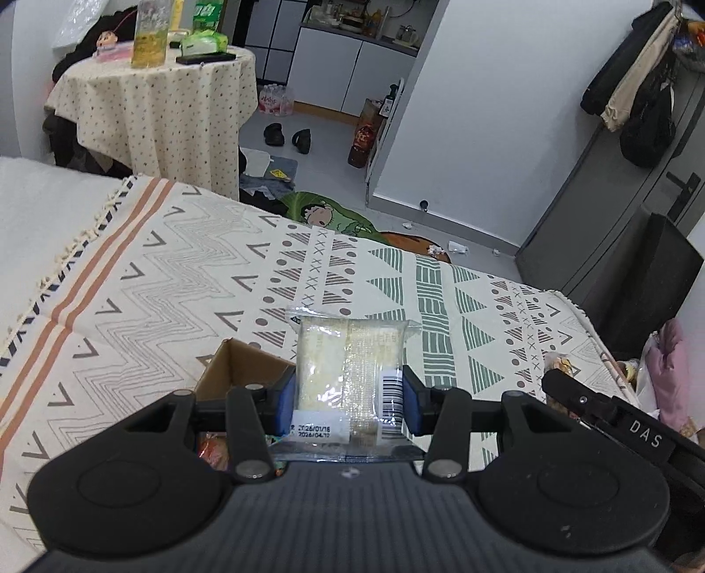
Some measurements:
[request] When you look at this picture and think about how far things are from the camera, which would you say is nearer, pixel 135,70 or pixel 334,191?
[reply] pixel 135,70
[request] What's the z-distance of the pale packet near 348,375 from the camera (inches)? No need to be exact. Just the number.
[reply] 6
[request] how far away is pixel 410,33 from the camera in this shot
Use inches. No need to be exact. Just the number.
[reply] 81
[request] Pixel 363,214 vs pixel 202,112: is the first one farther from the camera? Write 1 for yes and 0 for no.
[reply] 1
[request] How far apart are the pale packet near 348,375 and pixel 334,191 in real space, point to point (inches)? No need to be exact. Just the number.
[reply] 64
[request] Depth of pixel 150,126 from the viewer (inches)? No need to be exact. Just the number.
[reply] 22
